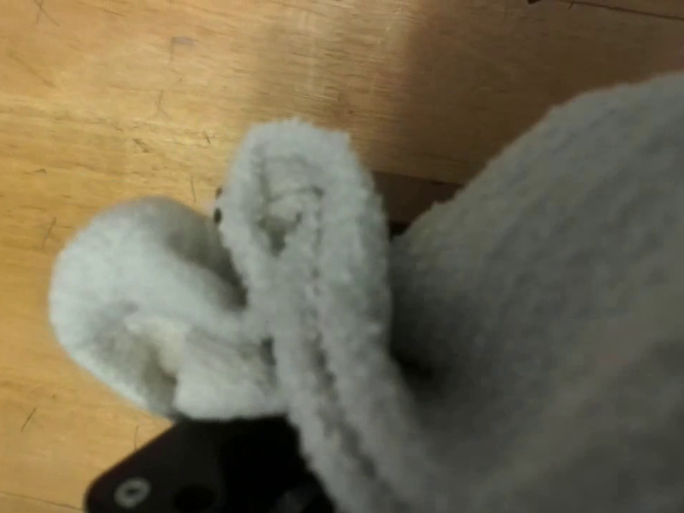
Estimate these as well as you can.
Guess how far pixel (229, 83) is from the lens. In centimetres, please.
=> The depth is 23.6 cm.
What's the depth of pixel (214, 114) in this frame in centimetres?
=> Pixel (214, 114) sits about 24.0 cm away.
Pixel (314, 19) is how far from the camera in centimetres?
=> It's roughly 22.9 cm from the lens.
Estimate the real-world distance between pixel (615, 60) and pixel (53, 31). In centimetres, please.
=> ~24.9 cm
I'd like the distance from the camera to pixel (615, 60). In centimetres, please.
=> Its depth is about 23.1 cm.
